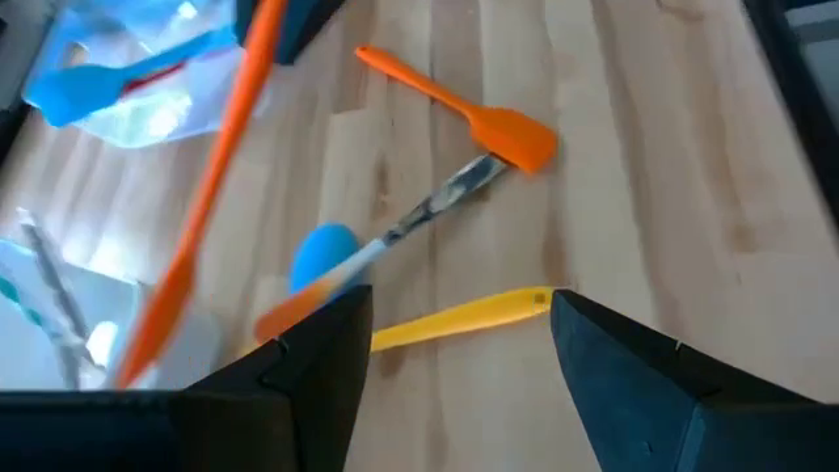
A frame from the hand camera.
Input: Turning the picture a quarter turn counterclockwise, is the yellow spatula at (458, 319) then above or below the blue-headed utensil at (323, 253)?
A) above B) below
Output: A)
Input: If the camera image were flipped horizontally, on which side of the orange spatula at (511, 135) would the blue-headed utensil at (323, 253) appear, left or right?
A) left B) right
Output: B)
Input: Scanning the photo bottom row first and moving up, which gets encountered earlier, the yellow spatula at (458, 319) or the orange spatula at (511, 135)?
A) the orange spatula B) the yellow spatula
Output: B)
